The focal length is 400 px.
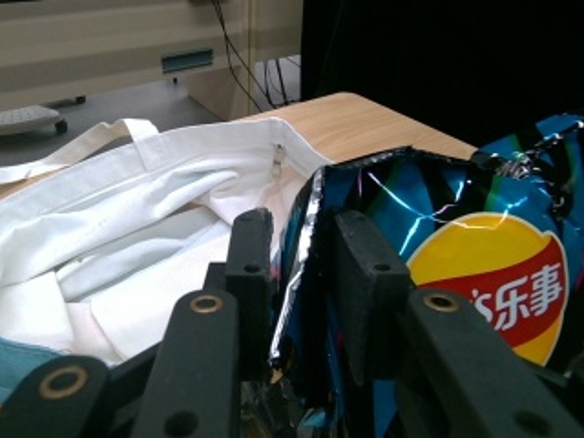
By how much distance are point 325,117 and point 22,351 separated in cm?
53.2

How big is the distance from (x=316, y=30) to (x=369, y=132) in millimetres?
1102

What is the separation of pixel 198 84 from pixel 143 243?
188.8 centimetres

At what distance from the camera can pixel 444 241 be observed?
4.80 inches

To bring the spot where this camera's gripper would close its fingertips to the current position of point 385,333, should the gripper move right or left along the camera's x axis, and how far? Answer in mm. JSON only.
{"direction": "right", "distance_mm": 19}

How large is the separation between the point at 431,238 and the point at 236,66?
1.70 metres

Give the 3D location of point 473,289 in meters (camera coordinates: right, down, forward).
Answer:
(0.053, 0.021, 0.122)

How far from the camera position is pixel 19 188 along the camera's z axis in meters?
0.42

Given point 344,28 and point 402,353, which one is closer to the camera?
point 402,353

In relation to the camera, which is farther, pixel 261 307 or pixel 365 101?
pixel 365 101

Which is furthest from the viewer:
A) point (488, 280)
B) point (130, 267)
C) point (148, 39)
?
point (148, 39)

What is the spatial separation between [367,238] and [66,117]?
2.16m

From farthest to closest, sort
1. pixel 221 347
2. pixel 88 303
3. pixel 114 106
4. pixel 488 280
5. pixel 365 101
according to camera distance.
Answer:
pixel 114 106
pixel 365 101
pixel 88 303
pixel 488 280
pixel 221 347

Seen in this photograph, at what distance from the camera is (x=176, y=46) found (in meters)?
1.42

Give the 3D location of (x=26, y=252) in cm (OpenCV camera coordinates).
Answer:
(-20.8, 2.6, 29.1)

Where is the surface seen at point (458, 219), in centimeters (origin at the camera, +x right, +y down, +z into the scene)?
(5.1, 0.0, 12.6)

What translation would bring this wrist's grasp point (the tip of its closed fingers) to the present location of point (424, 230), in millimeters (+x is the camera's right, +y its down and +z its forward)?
(40, -4, 8)

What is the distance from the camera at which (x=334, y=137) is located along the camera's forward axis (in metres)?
0.57

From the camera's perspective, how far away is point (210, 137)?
353mm

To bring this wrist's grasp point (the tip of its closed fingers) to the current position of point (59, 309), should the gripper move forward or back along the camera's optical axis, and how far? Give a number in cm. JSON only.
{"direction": "forward", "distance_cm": 15.7}

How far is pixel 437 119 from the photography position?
1.46 m

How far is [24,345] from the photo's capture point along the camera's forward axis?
16.2 centimetres

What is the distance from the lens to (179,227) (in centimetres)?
35.8

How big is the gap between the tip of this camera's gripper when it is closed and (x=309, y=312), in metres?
0.02

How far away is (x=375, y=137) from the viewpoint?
1.881 feet

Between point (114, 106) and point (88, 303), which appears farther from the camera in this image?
point (114, 106)

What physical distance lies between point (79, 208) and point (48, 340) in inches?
4.84
